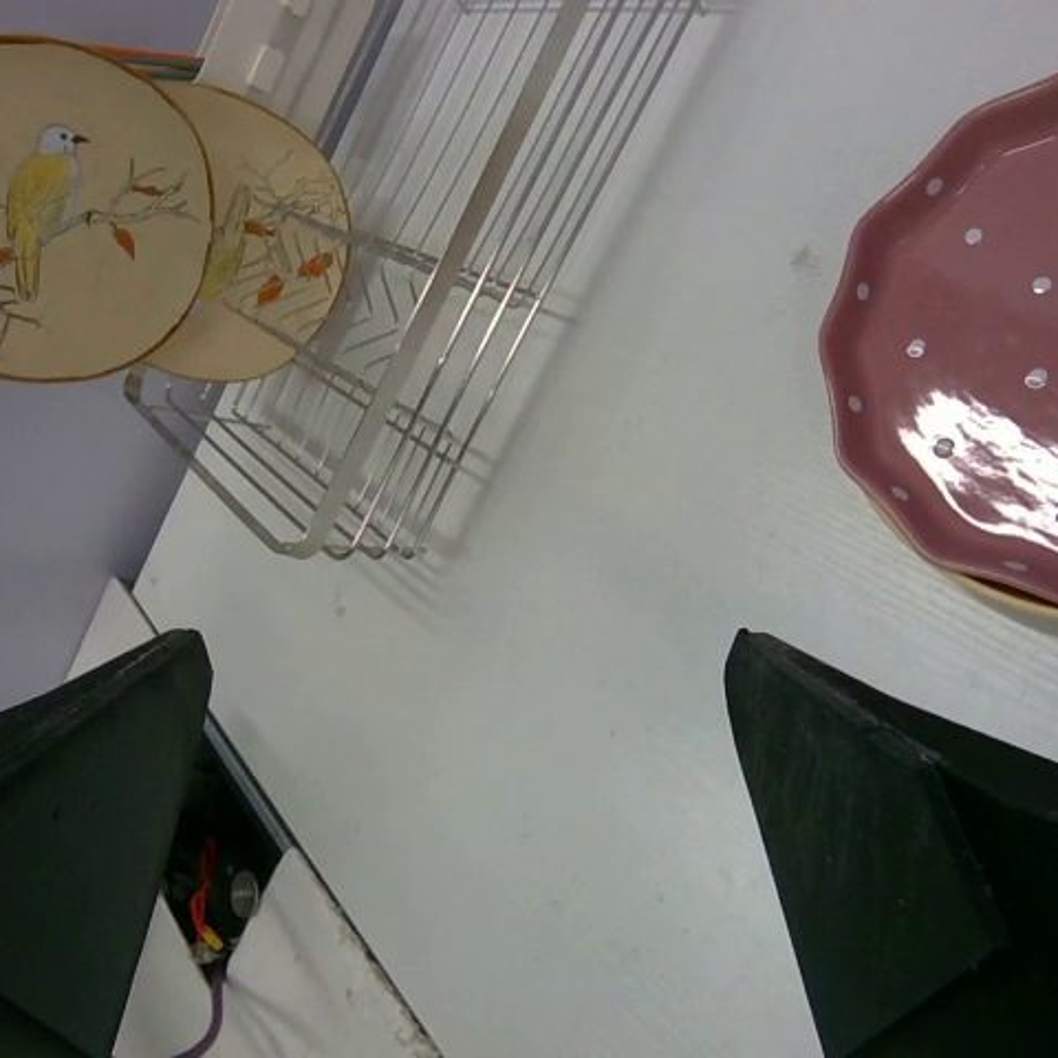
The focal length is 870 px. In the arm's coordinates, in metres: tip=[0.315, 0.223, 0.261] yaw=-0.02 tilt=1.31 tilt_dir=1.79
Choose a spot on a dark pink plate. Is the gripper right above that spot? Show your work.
Dark pink plate: pixel (1001, 325)
Going straight down, the gripper lands at: (922, 758)
Error right in the image ≈ 0.063 m
Error up in the image ≈ 0.150 m
Image right, in the arm's axes = (cos(yaw), sin(yaw)) = (cos(-0.02), sin(-0.02)) = (1.000, -0.020)
Image up, in the arm's axes = (-sin(yaw), cos(yaw)) = (0.020, 1.000)
Move = error right · image right + error up · image up = 0.063 · (1.000, -0.020) + 0.150 · (0.020, 1.000) = (0.066, 0.149) m
Goal = tip + move = (0.315, 0.223) + (0.066, 0.149) = (0.381, 0.372) m
Distance to move = √(0.066² + 0.149²) = 0.163 m
Lined up (within 0.02 m)? 0.163 ≥ 0.02, so no
